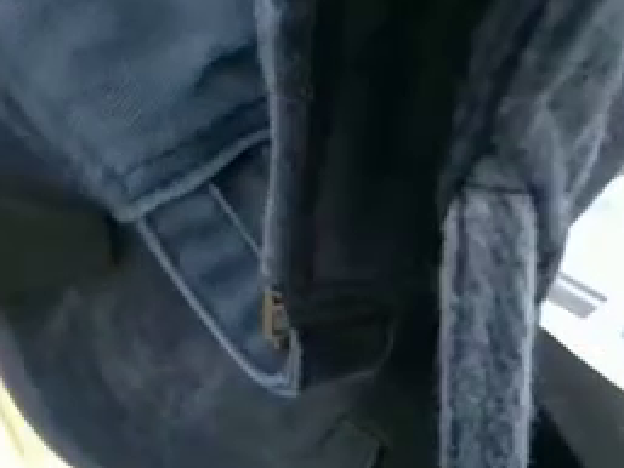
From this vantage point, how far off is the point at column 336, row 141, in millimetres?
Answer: 87
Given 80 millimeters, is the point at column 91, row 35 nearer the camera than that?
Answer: Nope
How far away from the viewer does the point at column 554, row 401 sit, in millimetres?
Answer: 77
